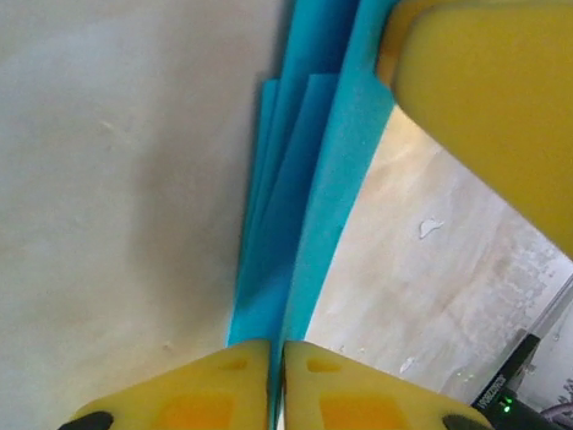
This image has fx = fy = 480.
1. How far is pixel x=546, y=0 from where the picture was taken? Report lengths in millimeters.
Around 60 mm.
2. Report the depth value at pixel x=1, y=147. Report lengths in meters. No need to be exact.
About 0.05 m.
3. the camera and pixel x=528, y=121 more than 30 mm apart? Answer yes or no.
Yes
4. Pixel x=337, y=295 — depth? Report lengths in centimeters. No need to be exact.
I'd say 12 cm.
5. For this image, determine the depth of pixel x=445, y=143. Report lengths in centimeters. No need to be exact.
Roughly 7 cm.
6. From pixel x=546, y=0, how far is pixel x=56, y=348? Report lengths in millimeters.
About 79 mm, straight-line.
